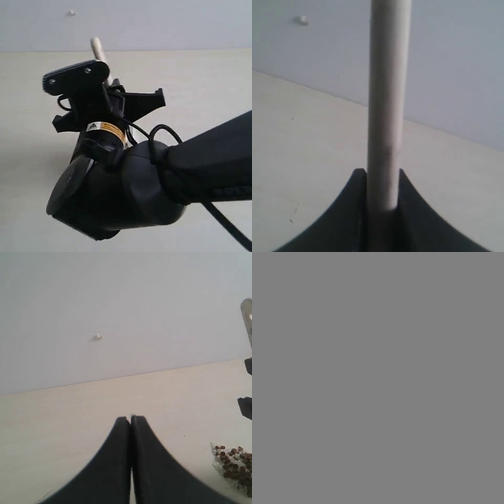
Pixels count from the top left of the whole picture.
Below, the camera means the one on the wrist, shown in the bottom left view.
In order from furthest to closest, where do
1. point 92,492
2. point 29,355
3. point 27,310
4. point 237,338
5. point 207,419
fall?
1. point 237,338
2. point 29,355
3. point 27,310
4. point 207,419
5. point 92,492

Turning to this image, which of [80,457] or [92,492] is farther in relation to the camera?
[80,457]

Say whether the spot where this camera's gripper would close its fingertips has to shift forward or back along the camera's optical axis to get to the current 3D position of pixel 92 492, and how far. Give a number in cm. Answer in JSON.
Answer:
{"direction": "back", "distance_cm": 5.7}

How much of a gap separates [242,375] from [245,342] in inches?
6.39

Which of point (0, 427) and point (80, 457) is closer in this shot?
point (80, 457)

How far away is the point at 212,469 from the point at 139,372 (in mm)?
399

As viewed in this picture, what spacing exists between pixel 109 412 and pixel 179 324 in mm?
338

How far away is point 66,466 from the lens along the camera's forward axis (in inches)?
16.94

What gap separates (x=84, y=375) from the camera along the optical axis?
71.9 centimetres

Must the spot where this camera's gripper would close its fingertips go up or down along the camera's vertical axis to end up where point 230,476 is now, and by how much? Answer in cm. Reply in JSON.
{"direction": "down", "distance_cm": 11.9}

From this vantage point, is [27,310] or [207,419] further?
[27,310]

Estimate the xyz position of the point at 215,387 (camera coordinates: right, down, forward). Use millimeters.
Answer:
(232, 24, 671)

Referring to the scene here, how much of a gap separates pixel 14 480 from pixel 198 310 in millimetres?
607

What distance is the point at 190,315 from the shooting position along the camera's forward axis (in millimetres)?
732

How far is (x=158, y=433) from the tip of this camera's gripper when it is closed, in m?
0.391

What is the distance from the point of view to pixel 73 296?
0.620m

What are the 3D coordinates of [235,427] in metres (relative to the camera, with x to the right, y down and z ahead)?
(0.211, 0.096, 0.508)

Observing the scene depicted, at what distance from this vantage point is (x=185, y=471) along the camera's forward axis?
0.074m

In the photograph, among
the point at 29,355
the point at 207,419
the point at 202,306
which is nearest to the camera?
the point at 207,419

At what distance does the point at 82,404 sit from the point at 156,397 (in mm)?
178

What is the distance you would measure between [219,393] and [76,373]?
375 millimetres

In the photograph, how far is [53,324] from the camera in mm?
636

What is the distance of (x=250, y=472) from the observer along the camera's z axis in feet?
1.316

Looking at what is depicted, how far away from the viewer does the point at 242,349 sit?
84.0 cm

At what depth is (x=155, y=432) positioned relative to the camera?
1.645 ft

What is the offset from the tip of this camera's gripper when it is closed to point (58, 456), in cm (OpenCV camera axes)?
(-11.8, 10.8, 33.0)

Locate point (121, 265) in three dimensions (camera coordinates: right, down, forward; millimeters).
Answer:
(-11, -274, 619)
